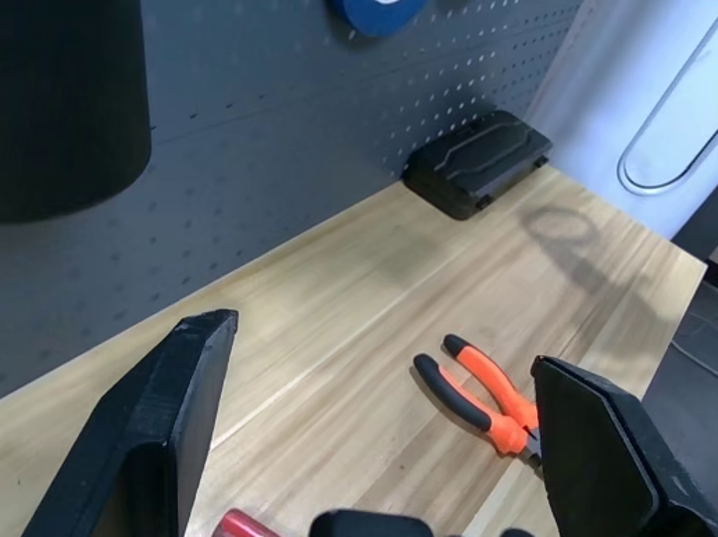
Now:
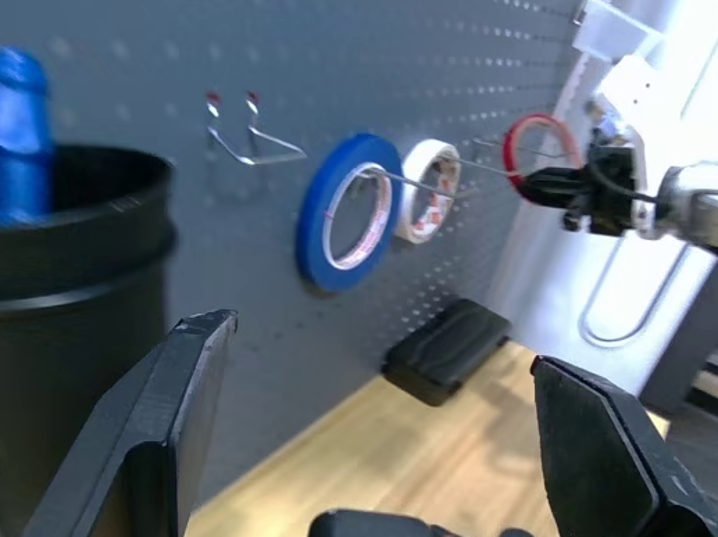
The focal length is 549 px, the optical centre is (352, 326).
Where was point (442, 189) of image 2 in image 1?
out of view
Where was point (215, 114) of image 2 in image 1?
out of view
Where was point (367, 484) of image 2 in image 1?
[379, 290]
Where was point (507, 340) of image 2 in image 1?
[545, 162]
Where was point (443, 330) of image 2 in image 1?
[476, 140]
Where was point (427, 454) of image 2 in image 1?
[447, 266]
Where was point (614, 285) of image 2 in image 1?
[666, 120]
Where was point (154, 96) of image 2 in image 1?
out of view
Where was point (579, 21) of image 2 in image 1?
out of view
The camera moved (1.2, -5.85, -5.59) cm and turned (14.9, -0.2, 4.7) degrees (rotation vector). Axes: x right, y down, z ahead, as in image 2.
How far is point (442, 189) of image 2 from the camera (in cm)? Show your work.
Same point in image 1: out of view, so can't triangulate
Depth ≈ 49.5 cm
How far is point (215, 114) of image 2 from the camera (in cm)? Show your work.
Same point in image 1: out of view, so can't triangulate
Depth ≈ 27.3 cm
